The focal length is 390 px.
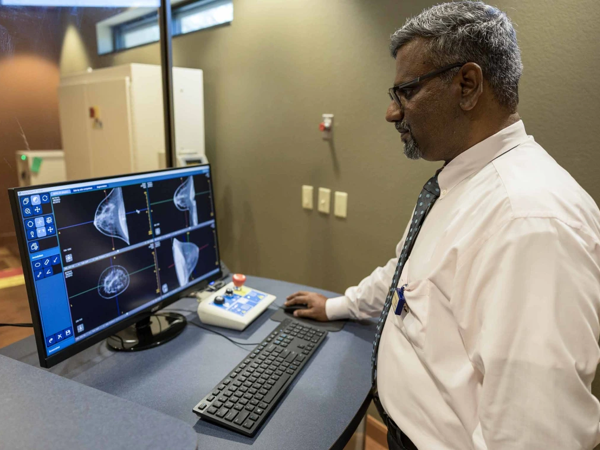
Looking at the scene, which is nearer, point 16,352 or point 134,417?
point 134,417

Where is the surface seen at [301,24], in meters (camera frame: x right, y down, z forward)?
(0.01, -1.06, 2.08)

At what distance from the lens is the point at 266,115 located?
2359 millimetres

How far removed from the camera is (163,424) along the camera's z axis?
1.86ft

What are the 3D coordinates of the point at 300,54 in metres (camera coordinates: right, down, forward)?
(0.00, -0.92, 2.12)

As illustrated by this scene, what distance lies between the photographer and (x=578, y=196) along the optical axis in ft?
2.41

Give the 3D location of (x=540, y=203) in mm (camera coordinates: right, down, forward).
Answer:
(417, -37, 683)

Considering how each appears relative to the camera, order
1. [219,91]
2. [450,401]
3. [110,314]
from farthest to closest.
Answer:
[219,91] → [110,314] → [450,401]

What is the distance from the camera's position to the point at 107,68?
227 cm

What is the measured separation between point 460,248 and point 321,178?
4.70ft

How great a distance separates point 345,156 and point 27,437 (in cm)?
172

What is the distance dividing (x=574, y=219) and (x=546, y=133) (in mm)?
884

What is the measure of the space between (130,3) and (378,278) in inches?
83.2

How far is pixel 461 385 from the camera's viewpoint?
765 millimetres

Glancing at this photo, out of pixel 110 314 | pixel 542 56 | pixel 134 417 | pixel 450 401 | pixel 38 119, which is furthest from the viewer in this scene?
pixel 38 119

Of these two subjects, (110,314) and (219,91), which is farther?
(219,91)

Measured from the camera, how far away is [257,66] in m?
2.35

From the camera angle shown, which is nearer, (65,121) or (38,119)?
(38,119)

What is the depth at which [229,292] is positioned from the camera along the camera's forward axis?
133cm

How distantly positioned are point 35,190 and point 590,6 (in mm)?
1656

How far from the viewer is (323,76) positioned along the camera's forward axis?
2025 millimetres

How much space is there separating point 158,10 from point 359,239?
1.65 m

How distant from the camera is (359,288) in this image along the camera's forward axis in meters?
1.28
